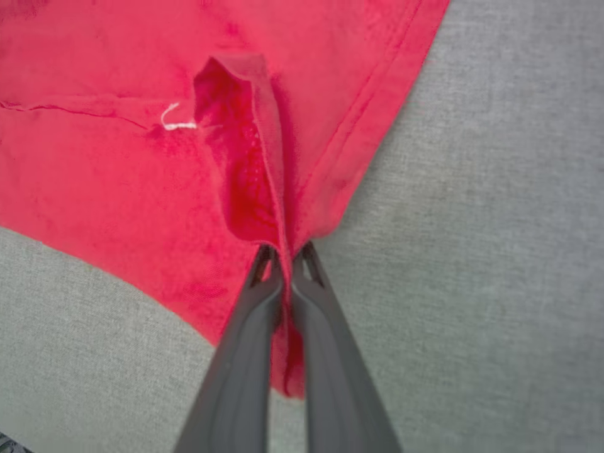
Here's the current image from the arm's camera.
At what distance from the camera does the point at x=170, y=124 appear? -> 159 millimetres
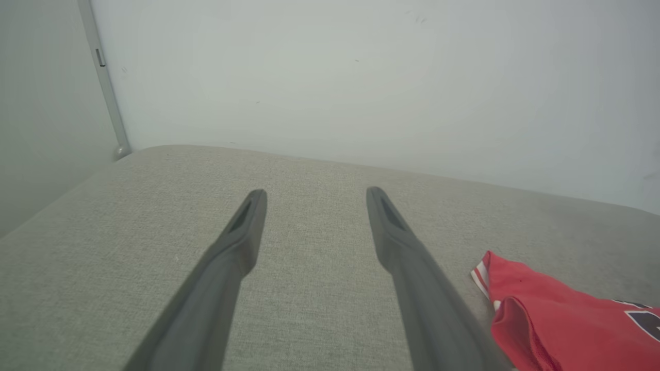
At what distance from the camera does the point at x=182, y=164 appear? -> 389 millimetres
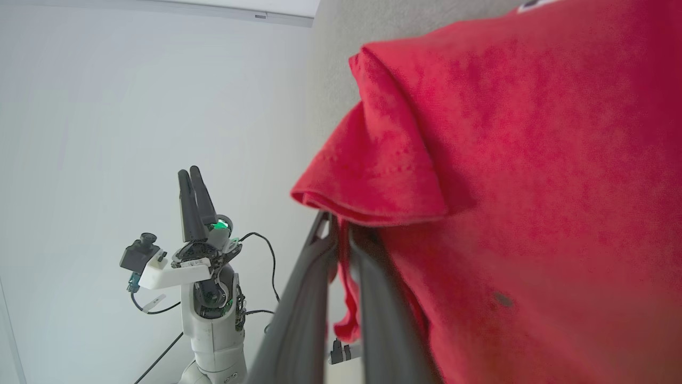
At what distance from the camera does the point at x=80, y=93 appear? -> 619 millimetres
